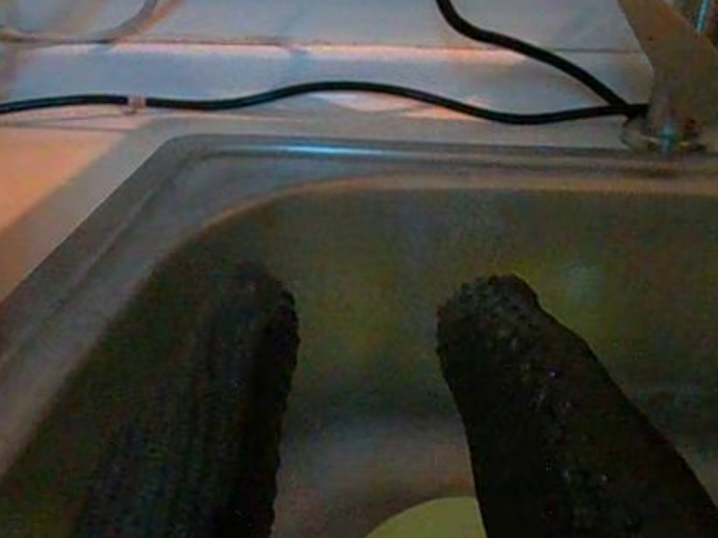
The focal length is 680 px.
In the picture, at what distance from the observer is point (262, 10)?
1.246ft

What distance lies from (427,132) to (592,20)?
0.111 m

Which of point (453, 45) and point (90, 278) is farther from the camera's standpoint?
point (453, 45)

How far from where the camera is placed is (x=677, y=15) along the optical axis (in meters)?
0.293

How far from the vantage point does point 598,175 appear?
0.328 m

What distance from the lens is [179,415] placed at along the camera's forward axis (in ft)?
0.218

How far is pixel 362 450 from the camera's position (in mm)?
357

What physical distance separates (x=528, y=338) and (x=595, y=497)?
0.022m

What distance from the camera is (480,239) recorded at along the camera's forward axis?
1.080 feet

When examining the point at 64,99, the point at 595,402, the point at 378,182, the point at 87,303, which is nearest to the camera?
the point at 595,402

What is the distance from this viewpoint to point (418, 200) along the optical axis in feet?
1.055

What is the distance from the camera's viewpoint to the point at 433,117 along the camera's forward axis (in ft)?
1.266

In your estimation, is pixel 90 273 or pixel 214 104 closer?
pixel 90 273

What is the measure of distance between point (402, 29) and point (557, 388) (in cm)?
34.6

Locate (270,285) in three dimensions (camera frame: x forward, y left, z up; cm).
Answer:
(9.5, 1.3, -0.2)

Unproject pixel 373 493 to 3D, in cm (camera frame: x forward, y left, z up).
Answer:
(34.8, -0.7, -11.5)

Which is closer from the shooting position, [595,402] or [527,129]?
[595,402]

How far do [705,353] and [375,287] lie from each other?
0.176 m

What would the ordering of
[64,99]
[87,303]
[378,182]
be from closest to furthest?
[87,303]
[378,182]
[64,99]

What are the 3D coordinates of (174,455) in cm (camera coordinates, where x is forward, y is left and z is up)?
(6.3, 1.8, -1.8)

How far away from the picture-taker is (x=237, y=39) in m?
0.389

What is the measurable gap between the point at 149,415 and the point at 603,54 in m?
0.375
